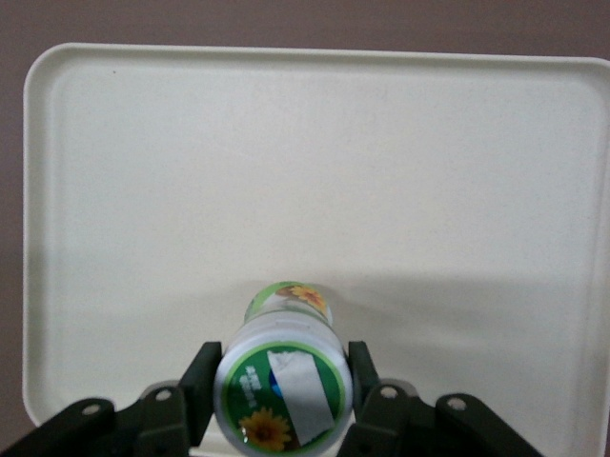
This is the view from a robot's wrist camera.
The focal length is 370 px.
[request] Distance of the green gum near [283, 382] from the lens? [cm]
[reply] 13.0 centimeters
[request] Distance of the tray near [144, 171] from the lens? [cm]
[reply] 25.1 centimeters
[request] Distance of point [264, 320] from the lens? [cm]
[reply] 14.2 centimeters
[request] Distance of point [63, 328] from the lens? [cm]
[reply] 26.1 centimeters
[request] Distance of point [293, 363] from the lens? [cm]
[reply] 13.0 centimeters
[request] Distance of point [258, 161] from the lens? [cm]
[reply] 24.5 centimeters
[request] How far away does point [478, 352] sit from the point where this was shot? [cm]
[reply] 24.1 centimeters
